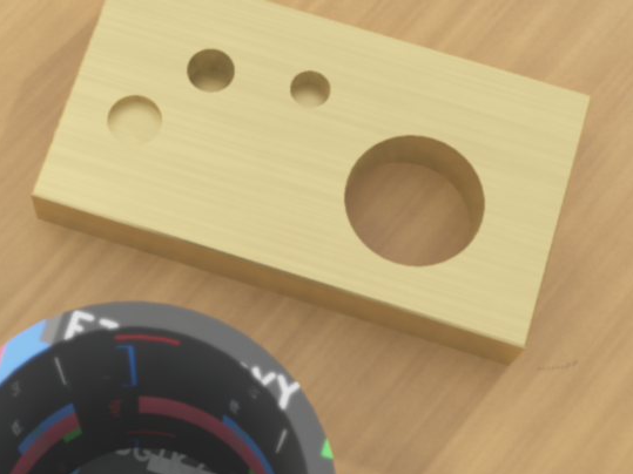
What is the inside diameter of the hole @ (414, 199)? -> 3 centimetres
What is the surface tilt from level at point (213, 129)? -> 0°
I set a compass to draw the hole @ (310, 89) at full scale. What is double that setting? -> 1 centimetre
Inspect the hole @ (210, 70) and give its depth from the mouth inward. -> 1 centimetre
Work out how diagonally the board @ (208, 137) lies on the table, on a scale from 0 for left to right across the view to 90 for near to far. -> 16°
